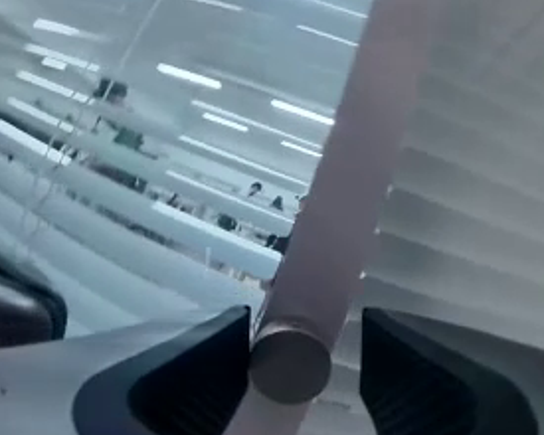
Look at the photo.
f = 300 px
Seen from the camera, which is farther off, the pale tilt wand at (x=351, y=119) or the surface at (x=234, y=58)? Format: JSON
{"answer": "surface at (x=234, y=58)"}
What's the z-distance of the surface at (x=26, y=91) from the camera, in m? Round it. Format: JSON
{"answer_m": 0.17}
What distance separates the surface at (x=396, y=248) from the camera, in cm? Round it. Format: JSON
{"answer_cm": 13}
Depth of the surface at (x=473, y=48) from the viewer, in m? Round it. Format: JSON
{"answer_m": 0.13}
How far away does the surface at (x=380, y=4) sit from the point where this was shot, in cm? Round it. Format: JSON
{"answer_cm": 12}
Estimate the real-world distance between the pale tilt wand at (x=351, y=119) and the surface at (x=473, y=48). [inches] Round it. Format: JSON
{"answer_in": 4}
